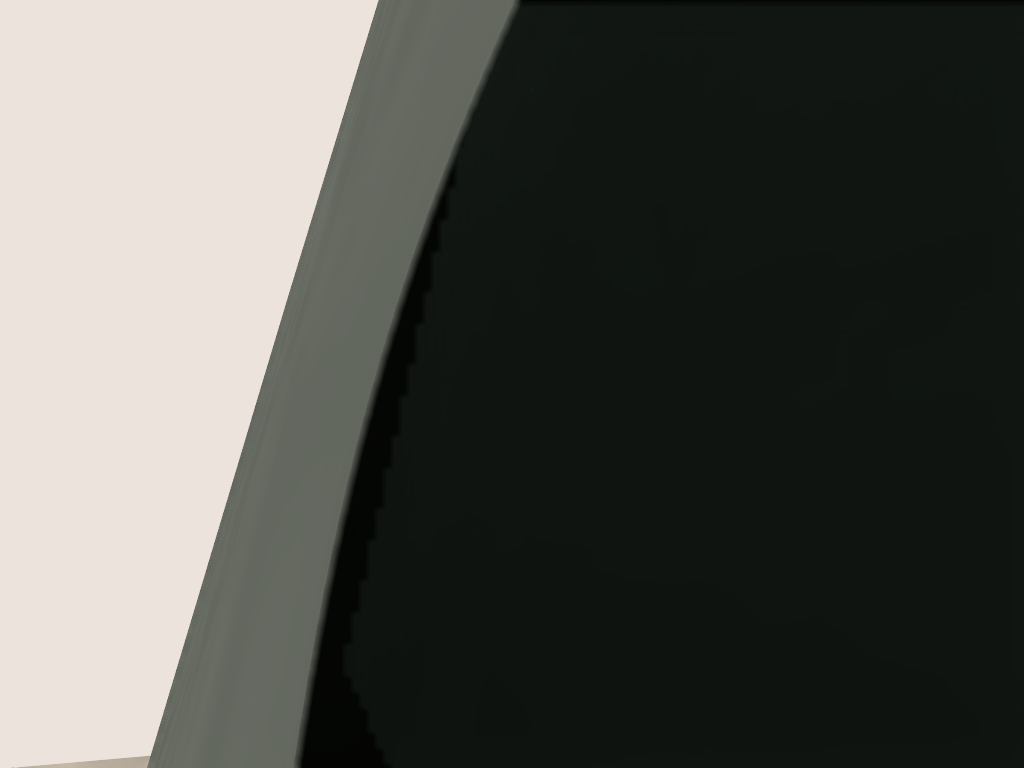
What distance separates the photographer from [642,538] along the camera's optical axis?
0.439ft

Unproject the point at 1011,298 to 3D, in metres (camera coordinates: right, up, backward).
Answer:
(0.084, 0.014, -0.079)

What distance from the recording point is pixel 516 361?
23.0cm

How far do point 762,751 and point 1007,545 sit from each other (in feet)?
0.194

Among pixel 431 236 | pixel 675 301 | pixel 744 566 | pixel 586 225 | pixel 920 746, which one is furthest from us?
pixel 431 236

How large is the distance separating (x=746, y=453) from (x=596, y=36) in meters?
0.241

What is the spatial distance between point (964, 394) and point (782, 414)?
3.2 centimetres

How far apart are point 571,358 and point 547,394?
0.019 m

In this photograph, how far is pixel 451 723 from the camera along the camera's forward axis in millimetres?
196

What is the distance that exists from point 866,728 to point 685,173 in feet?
0.497

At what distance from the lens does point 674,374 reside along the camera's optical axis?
0.139m

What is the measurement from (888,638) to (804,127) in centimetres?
11.9

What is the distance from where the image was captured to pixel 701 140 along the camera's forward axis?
15.6cm

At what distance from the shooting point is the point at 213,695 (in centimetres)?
4.7

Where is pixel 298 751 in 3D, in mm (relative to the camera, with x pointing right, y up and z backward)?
(-176, -303, -387)

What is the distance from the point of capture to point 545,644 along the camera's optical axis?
158 millimetres

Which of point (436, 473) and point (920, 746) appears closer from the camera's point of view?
point (920, 746)

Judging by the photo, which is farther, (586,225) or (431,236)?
(431,236)

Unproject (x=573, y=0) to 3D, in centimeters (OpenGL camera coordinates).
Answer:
(3.8, 23.6, -29.0)

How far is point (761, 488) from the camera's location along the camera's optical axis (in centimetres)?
10.8

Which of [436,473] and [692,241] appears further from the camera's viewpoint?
[436,473]

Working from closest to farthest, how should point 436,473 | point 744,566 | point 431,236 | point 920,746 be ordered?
point 920,746, point 744,566, point 436,473, point 431,236

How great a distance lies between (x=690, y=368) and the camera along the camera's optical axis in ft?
0.442
